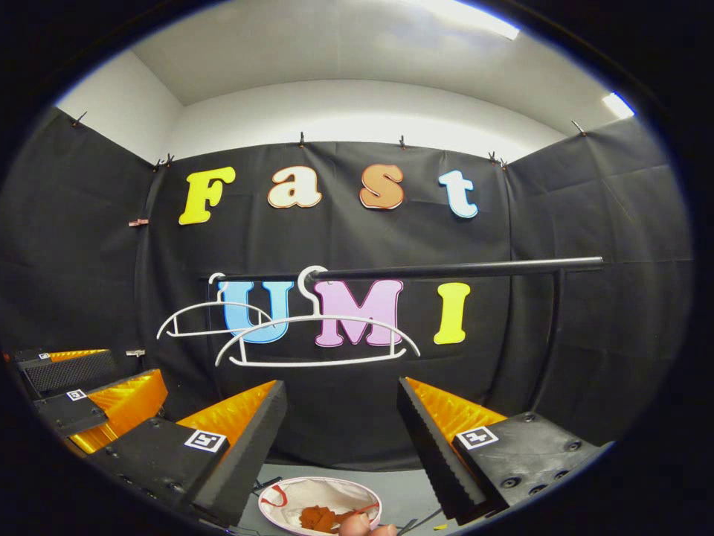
### The surface at [355, 276] — depth? Roughly is fine. Use a full sentence.
Along the camera's viewing axis, the surface at [355, 276] is 35 cm out.

### What's the depth to the surface at [210, 388]? Roughly is fine. Use a full sentence.
The distance from the camera to the surface at [210, 388] comes out to 78 cm.

### Estimate how far from the lens the surface at [481, 188] is. Roughly is fine. Use a full sentence.
Relative to the camera, the surface at [481, 188] sits at a depth of 111 cm.

### Kindly provide the distance between the surface at [252, 159] and the surface at [308, 356]. Roughly is fine. Use a full sentence.
Taking depth into account, the surface at [252, 159] and the surface at [308, 356] are 101 cm apart.

